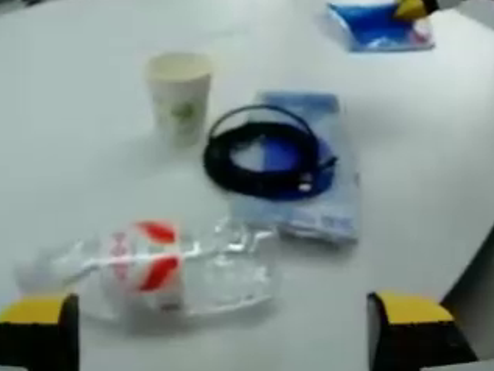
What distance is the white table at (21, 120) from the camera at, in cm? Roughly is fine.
Its depth is about 37 cm.
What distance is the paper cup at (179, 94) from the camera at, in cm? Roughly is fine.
Its depth is about 30 cm.
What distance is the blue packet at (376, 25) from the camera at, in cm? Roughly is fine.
Its depth is about 34 cm.
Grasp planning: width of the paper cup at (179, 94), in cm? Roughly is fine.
About 6 cm.
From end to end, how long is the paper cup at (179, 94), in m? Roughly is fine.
Somewhere around 0.09 m.
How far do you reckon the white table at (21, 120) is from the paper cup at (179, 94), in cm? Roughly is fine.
approx 23 cm
